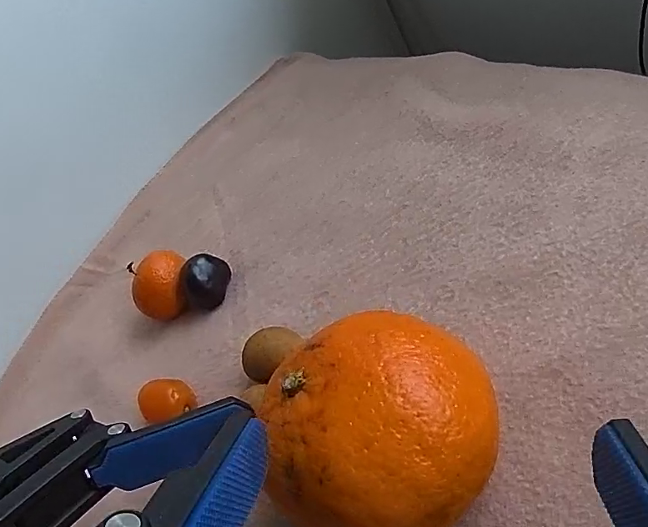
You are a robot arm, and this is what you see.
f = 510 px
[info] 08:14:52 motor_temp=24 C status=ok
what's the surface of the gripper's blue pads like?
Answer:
they have a fine ridged texture.
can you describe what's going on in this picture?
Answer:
a big orange sits on a pinkish cloth between the blue and black jaws of a gripper. behind and beside it are a few smaller round items: two little orange ones, a shiny dark one and some brown ones. there's a pale surface on the left and a grey area at the top.
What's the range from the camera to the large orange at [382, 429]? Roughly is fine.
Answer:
11 cm
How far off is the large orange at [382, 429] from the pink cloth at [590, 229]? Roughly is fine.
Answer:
12 cm
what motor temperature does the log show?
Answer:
24 c
